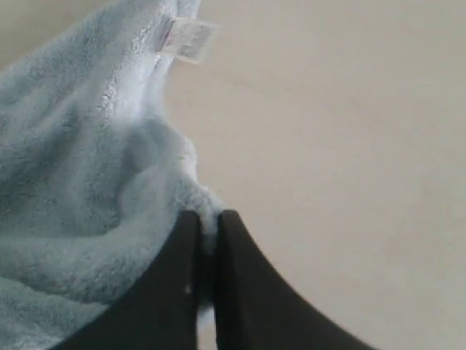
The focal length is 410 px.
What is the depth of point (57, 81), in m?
0.296
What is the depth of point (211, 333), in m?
0.303
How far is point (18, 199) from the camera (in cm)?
28.3
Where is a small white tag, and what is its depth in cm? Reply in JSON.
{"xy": [188, 39], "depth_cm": 33.3}
